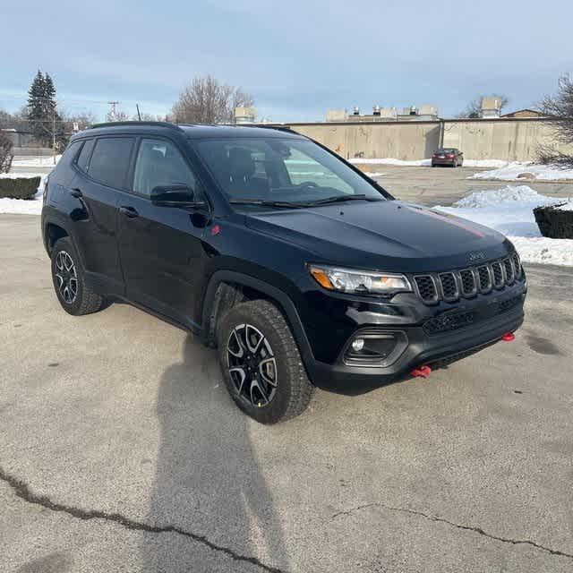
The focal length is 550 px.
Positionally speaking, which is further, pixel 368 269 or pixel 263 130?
pixel 263 130

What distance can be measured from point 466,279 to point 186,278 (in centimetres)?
181

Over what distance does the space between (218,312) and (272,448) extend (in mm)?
1007

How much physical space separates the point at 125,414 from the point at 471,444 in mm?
2173

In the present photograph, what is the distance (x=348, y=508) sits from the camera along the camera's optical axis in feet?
8.84

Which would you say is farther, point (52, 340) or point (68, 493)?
point (52, 340)

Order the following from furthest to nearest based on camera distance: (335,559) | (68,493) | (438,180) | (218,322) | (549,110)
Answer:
1. (438,180)
2. (549,110)
3. (218,322)
4. (68,493)
5. (335,559)

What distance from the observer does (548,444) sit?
3.27m

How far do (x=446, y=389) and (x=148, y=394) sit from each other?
2119 millimetres

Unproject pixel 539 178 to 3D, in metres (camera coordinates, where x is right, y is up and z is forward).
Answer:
(14.24, 6.08, 31.11)

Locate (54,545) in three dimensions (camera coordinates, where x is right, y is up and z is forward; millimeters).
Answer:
(-1023, -1142, 2434)

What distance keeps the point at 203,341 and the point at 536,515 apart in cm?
224

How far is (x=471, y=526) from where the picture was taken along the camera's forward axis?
257 centimetres

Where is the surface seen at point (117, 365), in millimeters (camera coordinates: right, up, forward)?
(-1335, -627, 4371)

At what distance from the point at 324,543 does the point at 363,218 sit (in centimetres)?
194

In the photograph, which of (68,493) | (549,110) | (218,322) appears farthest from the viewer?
(549,110)

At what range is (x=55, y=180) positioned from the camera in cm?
543

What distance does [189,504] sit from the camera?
271cm

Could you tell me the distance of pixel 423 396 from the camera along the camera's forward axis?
3850mm

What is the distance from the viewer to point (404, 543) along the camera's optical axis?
2461 mm

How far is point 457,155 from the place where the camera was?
1736 inches

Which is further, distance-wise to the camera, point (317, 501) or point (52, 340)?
point (52, 340)

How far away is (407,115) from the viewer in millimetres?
75562
